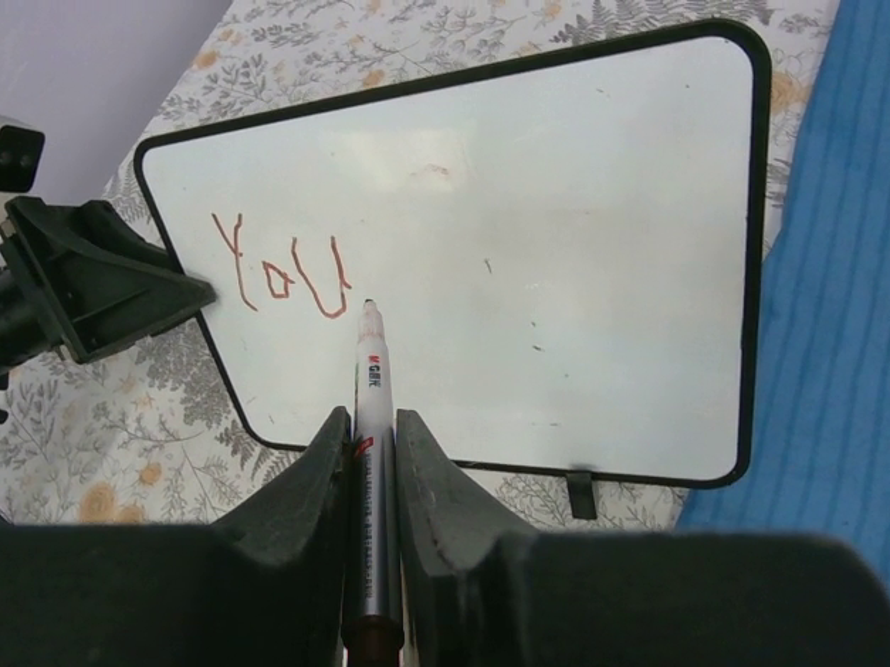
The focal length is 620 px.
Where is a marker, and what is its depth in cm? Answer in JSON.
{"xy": [372, 618], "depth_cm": 8.9}
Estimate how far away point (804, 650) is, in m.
0.030
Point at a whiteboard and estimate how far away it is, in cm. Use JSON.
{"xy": [518, 202], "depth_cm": 26.3}
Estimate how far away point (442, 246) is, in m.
0.293
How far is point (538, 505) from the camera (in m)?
0.355
